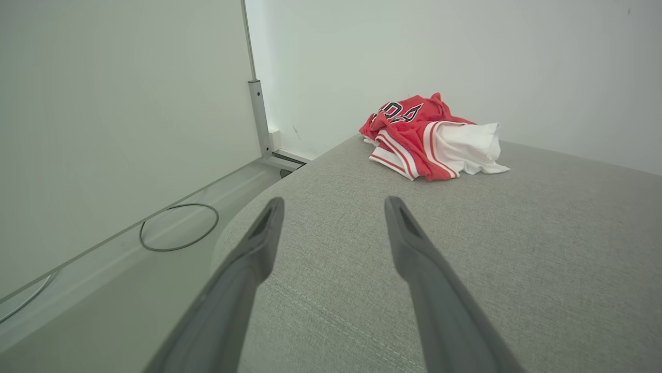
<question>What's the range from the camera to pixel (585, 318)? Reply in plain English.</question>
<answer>I'd say 18.9 cm.</answer>
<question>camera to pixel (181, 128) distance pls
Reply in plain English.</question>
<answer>73.9 cm, roughly.</answer>
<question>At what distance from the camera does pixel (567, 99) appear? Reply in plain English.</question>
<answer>Depth: 52.4 cm.</answer>
